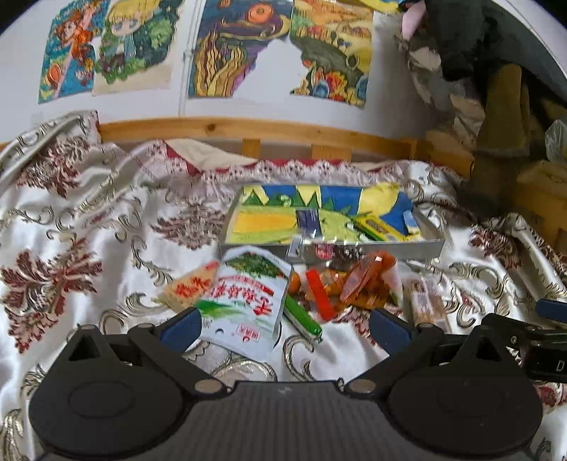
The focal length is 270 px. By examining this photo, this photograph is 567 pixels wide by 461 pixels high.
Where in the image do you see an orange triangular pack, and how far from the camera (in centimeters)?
[188,287], 27.7 centimeters

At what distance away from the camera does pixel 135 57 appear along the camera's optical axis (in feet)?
1.65

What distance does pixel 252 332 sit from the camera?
0.22m

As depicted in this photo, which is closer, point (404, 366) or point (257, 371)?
point (404, 366)

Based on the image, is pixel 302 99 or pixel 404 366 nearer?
pixel 404 366

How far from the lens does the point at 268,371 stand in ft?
0.65

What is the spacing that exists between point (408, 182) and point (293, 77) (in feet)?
1.40

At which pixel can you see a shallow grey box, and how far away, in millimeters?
(431, 245), 361 millimeters

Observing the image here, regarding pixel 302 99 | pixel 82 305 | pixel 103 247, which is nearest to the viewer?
pixel 82 305

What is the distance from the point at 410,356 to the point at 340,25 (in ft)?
2.83

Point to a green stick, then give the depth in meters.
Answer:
(301, 316), 0.252 meters

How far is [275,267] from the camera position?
30.6 cm

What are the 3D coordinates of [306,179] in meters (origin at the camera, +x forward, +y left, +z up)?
(0.592, -0.048, 0.154)

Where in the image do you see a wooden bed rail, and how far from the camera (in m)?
(248, 131), 0.619 m

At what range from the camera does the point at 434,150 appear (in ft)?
2.25

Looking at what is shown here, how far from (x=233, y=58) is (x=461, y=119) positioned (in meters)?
0.62

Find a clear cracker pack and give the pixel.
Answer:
(425,305)

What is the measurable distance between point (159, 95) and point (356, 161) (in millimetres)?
592

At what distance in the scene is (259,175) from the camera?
0.57 metres

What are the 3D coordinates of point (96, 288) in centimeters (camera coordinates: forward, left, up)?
(21.8, 19.6, -4.4)

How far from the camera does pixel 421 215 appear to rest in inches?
17.42

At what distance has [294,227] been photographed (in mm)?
458
